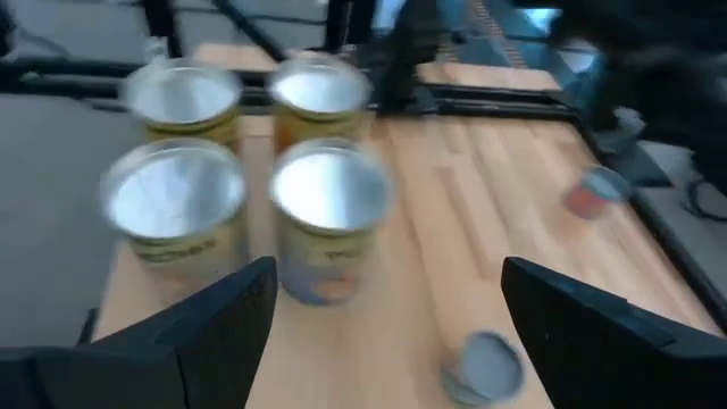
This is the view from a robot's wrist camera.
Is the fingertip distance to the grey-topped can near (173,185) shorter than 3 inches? No.
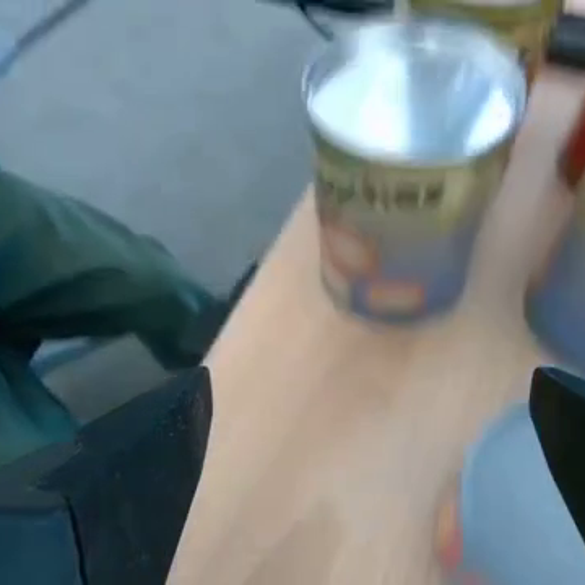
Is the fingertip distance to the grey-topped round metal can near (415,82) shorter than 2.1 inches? No.
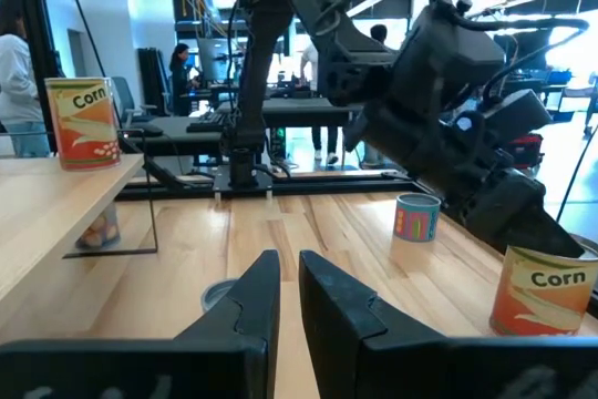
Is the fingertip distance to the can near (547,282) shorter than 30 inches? Yes.
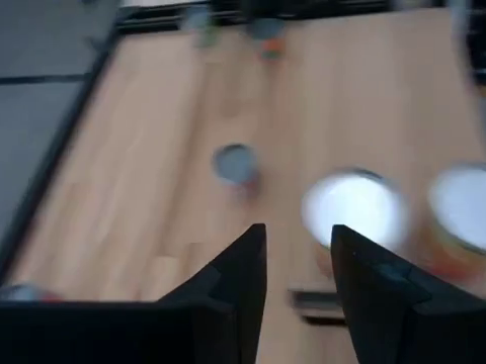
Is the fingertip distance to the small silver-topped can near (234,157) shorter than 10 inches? No.
